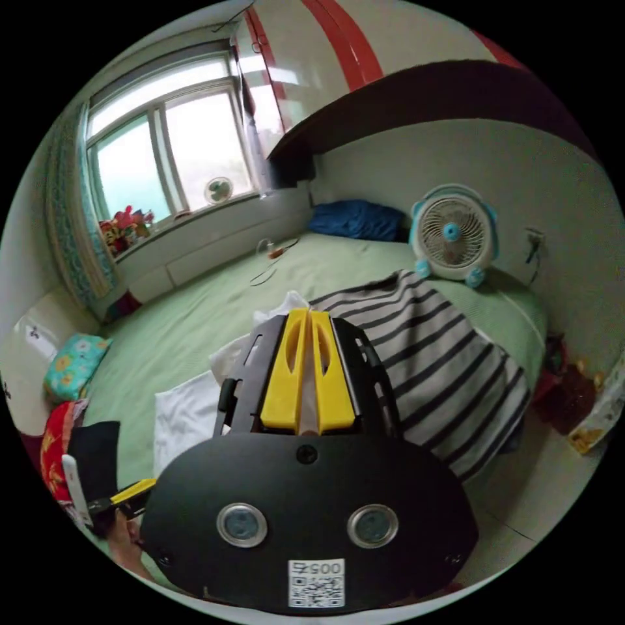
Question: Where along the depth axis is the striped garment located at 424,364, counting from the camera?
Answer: 28.1 centimeters

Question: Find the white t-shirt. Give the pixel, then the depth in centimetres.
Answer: 185,416, 39.8 centimeters

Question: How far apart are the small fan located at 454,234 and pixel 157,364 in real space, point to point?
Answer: 139.8 centimeters

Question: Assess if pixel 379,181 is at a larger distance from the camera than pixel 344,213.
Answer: no

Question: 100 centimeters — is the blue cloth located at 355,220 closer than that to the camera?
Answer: no

